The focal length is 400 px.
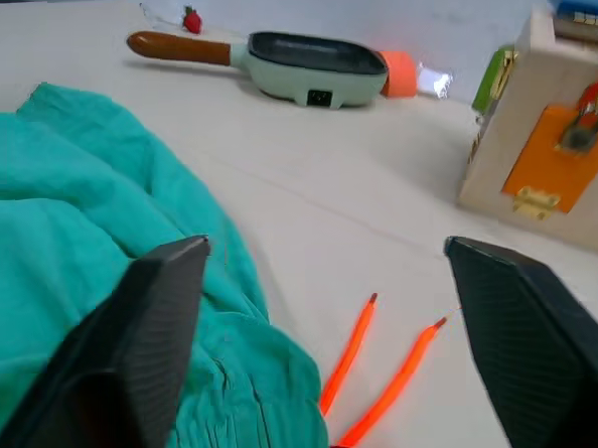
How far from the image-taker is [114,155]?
28.0 cm

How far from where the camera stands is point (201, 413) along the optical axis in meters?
0.148

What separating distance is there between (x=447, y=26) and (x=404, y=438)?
579 mm

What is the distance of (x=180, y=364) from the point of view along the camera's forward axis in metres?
0.082

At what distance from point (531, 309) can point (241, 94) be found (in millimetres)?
499

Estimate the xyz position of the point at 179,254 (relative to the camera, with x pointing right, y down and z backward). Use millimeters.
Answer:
(-25, 6, -84)

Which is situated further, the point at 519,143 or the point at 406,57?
the point at 406,57

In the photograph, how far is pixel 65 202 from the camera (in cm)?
20.0

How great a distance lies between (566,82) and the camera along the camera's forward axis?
27.5cm

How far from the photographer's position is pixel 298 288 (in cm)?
24.6

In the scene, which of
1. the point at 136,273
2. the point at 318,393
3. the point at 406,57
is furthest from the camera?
the point at 406,57

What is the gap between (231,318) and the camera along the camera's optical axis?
0.596ft

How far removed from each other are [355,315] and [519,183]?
19.6 cm

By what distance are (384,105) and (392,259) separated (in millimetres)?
355

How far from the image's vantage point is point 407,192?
37.1cm

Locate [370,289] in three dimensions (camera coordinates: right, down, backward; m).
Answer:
(0.046, 0.042, -0.252)

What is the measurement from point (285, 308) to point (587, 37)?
34.1cm

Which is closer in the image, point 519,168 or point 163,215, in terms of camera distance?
point 163,215

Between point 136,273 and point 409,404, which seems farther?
point 409,404

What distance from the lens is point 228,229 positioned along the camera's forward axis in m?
0.247

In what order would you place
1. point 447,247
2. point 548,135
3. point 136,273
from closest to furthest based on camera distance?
point 136,273, point 447,247, point 548,135

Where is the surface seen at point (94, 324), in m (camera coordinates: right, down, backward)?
(-0.033, 0.016, -0.065)

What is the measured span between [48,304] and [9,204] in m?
0.054
